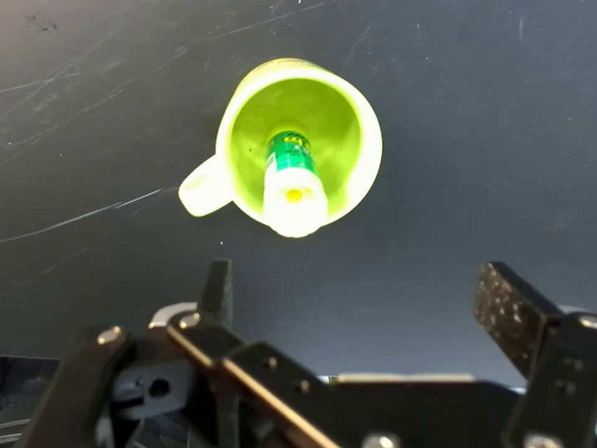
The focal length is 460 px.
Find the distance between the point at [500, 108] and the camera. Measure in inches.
Around 13.2 in
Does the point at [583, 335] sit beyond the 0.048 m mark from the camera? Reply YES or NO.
YES
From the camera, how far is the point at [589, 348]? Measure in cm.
Around 10.6 cm
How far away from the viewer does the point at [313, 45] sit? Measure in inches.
Around 12.1 in
